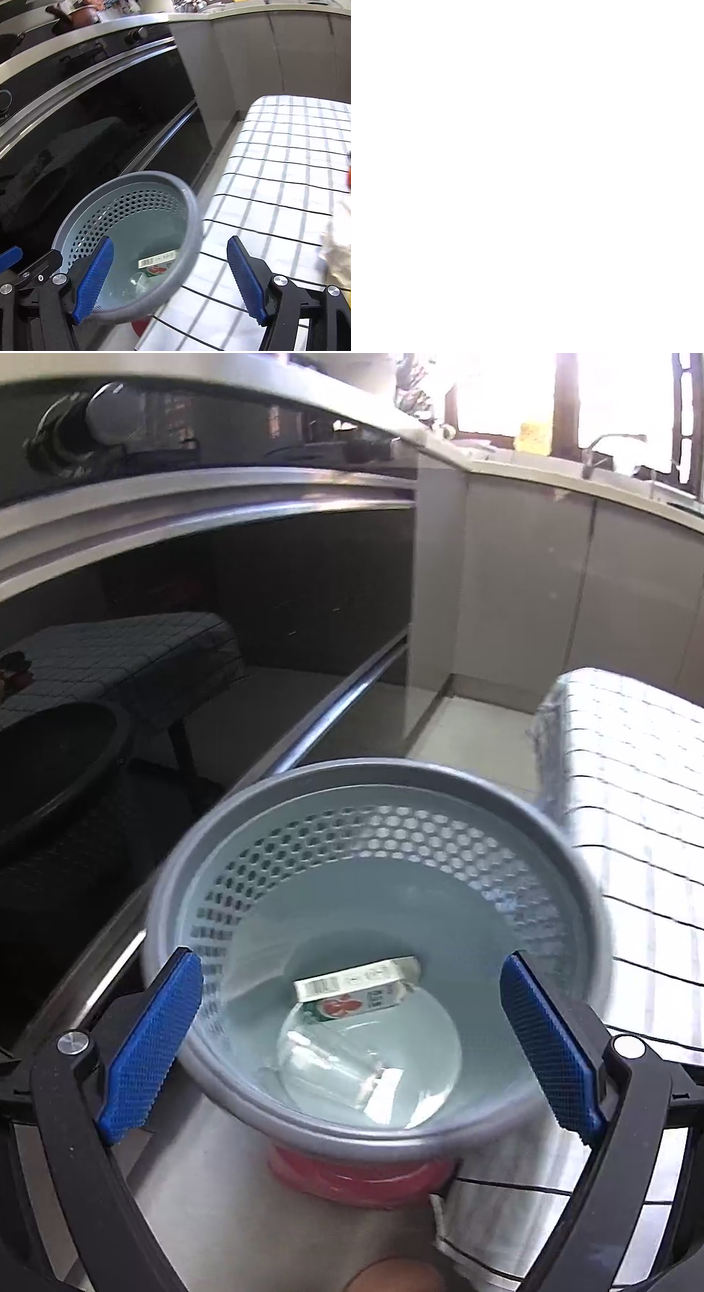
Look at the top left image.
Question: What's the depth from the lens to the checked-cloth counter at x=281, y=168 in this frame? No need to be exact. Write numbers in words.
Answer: Twenty-eight centimetres

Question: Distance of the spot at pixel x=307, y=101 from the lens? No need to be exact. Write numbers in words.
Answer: Forty-one centimetres

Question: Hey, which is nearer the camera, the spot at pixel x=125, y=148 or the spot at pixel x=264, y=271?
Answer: The spot at pixel x=264, y=271

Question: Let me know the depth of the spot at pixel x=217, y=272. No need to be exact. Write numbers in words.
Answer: Twenty centimetres

